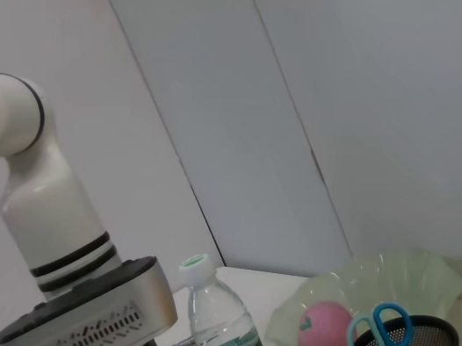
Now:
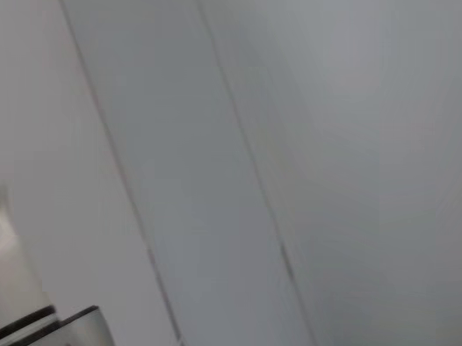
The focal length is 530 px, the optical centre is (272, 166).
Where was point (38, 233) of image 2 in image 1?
[72, 145]
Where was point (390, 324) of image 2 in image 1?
[421, 220]
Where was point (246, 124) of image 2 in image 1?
[271, 24]
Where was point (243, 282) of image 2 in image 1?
[274, 186]
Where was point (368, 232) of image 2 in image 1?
[399, 130]
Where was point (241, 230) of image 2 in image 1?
[270, 136]
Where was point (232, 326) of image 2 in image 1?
[265, 228]
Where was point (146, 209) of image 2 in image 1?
[174, 120]
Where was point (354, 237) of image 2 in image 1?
[385, 136]
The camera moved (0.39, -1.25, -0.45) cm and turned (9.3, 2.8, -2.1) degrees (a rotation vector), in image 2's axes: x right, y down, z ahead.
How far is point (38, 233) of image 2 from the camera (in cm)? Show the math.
Same point in image 1: (72, 145)
Lens distortion: small
Corrected for the turn = (72, 145) rotated by (-9.3, -2.8, 2.1) degrees = (40, 224)
Parallax in y = 224 - 233 = -9 px, too small to triangulate
Depth ≈ 89.5 cm
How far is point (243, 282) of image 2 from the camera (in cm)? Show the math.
Same point in image 1: (274, 186)
Lens distortion: small
Corrected for the turn = (274, 186) rotated by (-9.3, -2.8, 2.1) degrees = (245, 273)
Parallax in y = 273 - 282 = -9 px, too small to triangulate
Depth ≈ 79.3 cm
